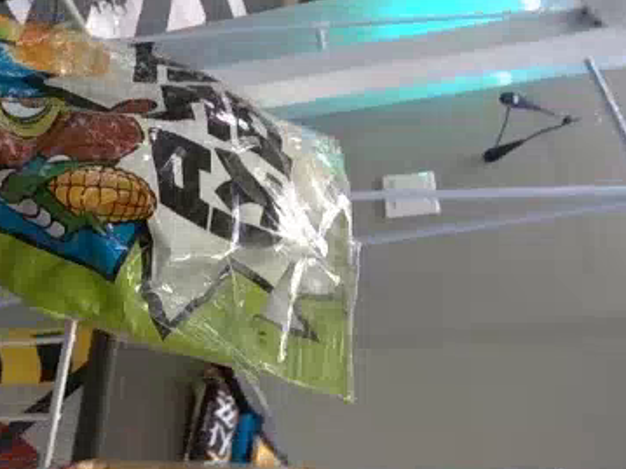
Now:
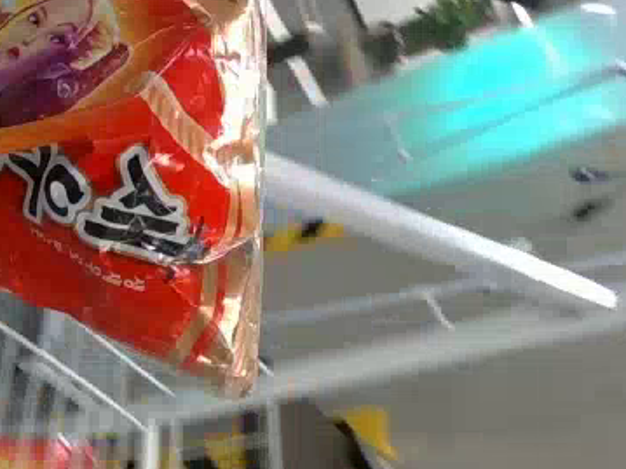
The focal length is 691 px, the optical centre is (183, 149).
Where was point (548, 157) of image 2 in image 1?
[469, 98]
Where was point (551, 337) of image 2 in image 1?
[538, 59]
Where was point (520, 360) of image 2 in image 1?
[403, 288]
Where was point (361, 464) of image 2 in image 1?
[225, 370]
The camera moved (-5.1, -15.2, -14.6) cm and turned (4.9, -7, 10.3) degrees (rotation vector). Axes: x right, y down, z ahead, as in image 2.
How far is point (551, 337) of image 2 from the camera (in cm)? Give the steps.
In image 1: (538, 59)
Lens distortion: small
Without the rotation = (538, 59) rotated by (-4.9, 7, -10.3) degrees = (628, 41)
Shift in y = 41 - 337 = -296 px
Pixels from centre = 41 - 149 = -108 px
Depth = (focal length × move down - pixels from centre × move ahead) / shift = (691 × (-15.2) - (-108) × (-14.6)) / (-296) = (-10503.2 - 1576.8) / (-296) = -12080 / (-296) = 40.8 cm
